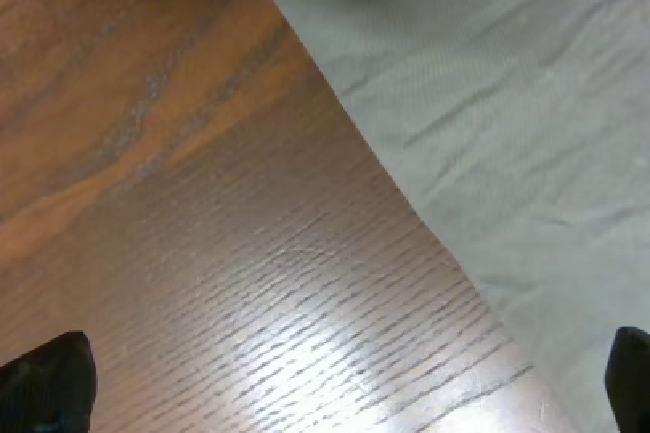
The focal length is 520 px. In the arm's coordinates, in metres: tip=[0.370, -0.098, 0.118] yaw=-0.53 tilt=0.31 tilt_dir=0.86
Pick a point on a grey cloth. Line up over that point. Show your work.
Grey cloth: at (588, 50)
Spot straight below the gripper: (331, 229)
Error right in the image ≈ 0.095 m
Error up in the image ≈ 0.072 m
Image right, in the arm's axes = (cos(yaw), sin(yaw)) = (cos(-0.53), sin(-0.53)) = (0.863, -0.506)
Image up, in the arm's axes = (-sin(yaw), cos(yaw)) = (0.506, 0.863)
Move = error right × image right + error up × image up = 0.095 × (0.863, -0.506) + 0.072 × (0.506, 0.863) = (0.118, 0.014) m
Target = tip + move = (0.370, -0.098) + (0.118, 0.014) = (0.488, -0.084) m
Length of the move = √(0.118² + 0.014²) = 0.119 m
Lined up before moving (within 0.02 m)? 0.119 ≥ 0.02, so no
